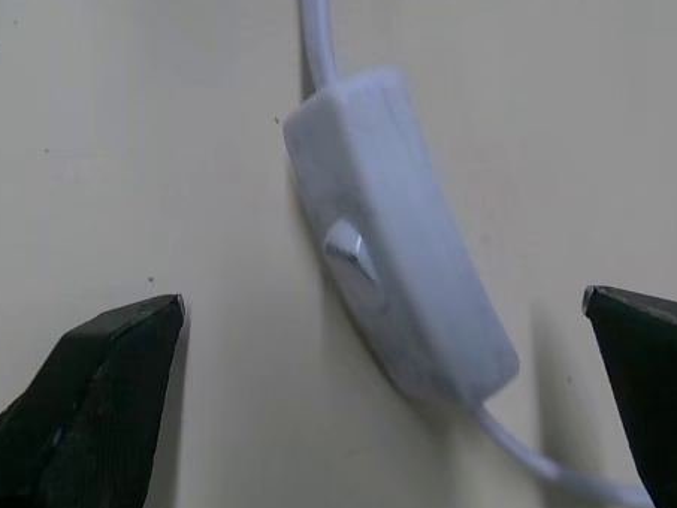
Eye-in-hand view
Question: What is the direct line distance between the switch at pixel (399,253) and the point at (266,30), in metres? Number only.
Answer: 0.06

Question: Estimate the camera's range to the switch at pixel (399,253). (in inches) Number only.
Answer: 3

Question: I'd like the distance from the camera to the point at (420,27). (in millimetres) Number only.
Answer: 126

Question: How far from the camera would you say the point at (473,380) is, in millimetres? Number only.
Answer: 87

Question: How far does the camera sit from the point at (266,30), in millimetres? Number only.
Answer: 115

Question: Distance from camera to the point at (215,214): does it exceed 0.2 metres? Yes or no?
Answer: no

